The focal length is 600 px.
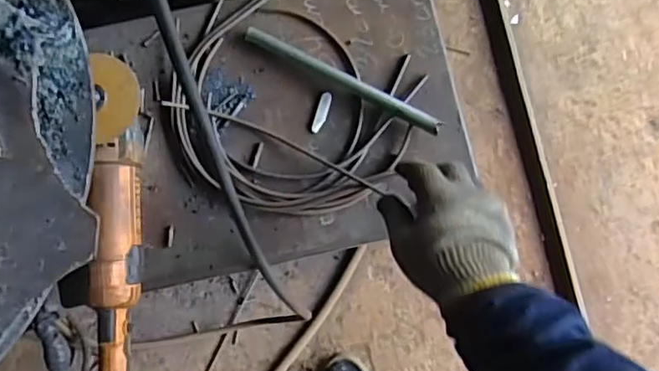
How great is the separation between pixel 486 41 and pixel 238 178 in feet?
2.457

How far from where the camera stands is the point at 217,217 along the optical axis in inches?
26.90

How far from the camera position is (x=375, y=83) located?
692mm

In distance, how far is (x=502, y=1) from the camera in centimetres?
123.3

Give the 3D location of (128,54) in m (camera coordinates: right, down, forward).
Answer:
(-0.244, -0.158, 0.711)

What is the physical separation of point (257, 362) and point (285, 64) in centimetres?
65.4

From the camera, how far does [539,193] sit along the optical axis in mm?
1174

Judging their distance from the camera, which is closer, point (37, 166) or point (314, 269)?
point (37, 166)

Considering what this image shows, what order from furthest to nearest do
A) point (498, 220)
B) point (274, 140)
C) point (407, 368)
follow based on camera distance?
point (407, 368), point (274, 140), point (498, 220)

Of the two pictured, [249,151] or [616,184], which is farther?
[616,184]

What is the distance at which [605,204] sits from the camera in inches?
47.00

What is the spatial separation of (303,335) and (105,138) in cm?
66.6

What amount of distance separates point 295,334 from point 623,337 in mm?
609

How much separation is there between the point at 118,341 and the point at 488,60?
906 millimetres

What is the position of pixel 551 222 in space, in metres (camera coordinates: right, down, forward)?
(0.421, 0.069, 1.162)

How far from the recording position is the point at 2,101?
0.369 m

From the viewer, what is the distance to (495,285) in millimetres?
460

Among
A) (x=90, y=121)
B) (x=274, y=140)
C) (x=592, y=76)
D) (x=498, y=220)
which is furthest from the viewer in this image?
(x=592, y=76)

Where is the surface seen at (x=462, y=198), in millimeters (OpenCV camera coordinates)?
(109, 10, 500)

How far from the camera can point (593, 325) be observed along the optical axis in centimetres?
114.6

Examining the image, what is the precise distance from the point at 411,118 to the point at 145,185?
312 millimetres

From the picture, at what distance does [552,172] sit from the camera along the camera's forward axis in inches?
46.34

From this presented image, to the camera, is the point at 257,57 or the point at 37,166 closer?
the point at 37,166
